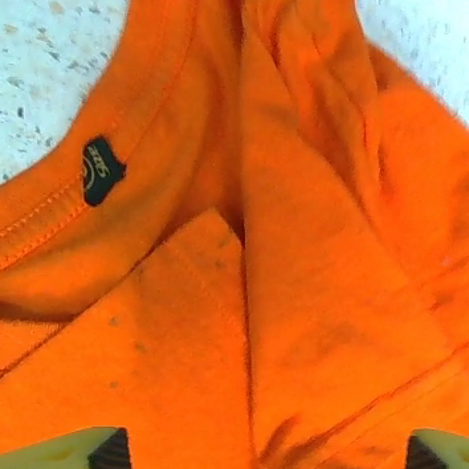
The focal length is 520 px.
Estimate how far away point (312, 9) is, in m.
0.170
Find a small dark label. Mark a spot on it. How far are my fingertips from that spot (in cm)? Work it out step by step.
Where the fingertips would meet: pixel (263, 455), depth ≈ 9.3 cm
Small dark label: pixel (102, 167), depth ≈ 16.8 cm
Forward = object depth - fingertip depth = 16.8 - 9.3 = 7.5 cm
Right of the fingertips ≈ -5.2 cm
Down from the fingertips ≈ -6.6 cm
Straight-line distance = √(forward² + right² + down²) = √(7.5² + (-5.2)² + (-6.6)²) = 11.3 cm
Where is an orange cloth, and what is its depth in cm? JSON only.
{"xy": [308, 280], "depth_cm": 17.7}
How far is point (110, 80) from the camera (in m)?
0.175
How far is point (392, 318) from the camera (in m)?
0.183
